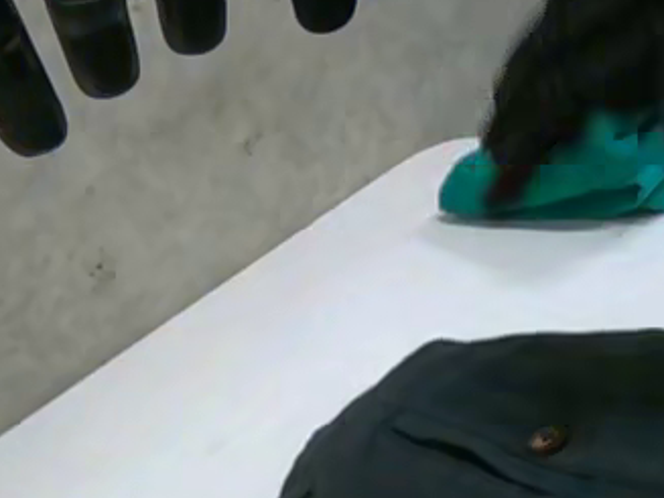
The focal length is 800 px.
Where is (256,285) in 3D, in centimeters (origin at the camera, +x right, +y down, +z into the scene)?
(-7.0, 3.5, 74.8)

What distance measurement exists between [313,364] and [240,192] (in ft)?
1.031

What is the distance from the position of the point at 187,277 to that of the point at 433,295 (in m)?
0.296

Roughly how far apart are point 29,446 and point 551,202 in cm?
44.1

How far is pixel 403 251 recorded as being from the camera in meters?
0.680

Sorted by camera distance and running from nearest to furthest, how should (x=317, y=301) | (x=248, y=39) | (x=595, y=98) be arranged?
(x=595, y=98) → (x=317, y=301) → (x=248, y=39)

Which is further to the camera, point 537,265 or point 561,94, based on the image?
point 537,265

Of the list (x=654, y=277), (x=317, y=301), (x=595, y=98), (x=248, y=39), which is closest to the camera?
(x=595, y=98)

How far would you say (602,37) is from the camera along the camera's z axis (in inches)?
8.50

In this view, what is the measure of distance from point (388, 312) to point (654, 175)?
0.202m

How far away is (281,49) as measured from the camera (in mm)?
845

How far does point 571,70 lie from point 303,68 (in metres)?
0.664

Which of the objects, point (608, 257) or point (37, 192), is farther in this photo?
point (37, 192)

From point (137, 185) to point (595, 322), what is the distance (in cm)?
45.0

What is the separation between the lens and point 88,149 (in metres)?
0.715

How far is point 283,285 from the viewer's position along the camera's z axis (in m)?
0.719

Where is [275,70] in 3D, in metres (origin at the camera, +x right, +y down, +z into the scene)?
(-0.058, -0.181, 0.842)

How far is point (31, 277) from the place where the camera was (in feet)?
2.240

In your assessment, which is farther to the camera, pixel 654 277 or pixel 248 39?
pixel 248 39

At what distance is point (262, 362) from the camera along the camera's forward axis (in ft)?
1.901

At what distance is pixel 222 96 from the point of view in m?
0.801

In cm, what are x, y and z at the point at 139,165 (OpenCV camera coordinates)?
(-17.7, -7.5, 74.6)

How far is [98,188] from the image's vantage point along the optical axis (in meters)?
0.720
